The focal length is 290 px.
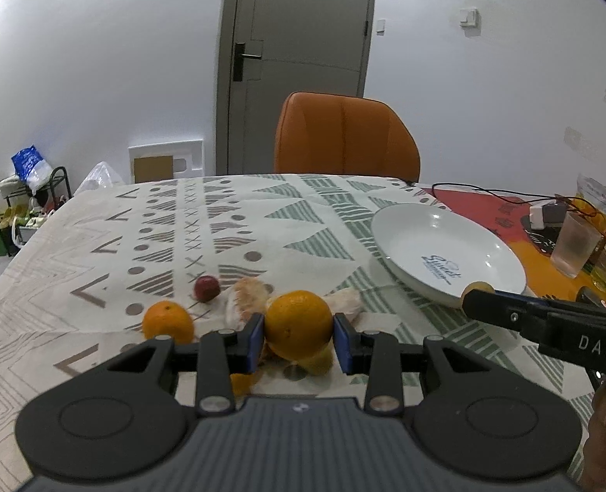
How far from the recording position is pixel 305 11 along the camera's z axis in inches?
50.02

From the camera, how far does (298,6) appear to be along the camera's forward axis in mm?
1240

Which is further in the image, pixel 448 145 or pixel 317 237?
pixel 448 145

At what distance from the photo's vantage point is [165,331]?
7.24 inches

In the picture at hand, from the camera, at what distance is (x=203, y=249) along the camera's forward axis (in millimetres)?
300

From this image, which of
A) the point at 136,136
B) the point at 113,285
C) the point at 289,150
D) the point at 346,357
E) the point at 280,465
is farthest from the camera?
the point at 136,136

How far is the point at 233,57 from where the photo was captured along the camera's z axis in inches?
52.30

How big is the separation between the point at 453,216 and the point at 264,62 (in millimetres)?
1488

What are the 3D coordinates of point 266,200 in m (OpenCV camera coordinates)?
(-0.055, -0.069, 0.434)

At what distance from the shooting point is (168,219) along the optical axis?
14.49 inches

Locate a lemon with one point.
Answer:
[318, 362]

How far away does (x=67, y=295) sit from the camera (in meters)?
0.217

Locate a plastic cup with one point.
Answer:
(575, 244)

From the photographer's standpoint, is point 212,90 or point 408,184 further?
point 212,90

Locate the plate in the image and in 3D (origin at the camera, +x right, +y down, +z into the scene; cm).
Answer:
[412, 225], at (15.0, -2.9, 37.9)

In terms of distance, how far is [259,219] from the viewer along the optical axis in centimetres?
38.6

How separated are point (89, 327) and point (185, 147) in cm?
154.4

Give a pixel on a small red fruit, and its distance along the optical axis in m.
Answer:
[206, 289], 0.244 m

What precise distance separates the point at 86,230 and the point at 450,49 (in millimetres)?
1366

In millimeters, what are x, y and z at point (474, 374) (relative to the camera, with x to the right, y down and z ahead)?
(47, 35, 64)

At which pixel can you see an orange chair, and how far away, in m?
[346,135], 0.824 m

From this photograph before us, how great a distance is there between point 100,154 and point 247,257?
1.669 m
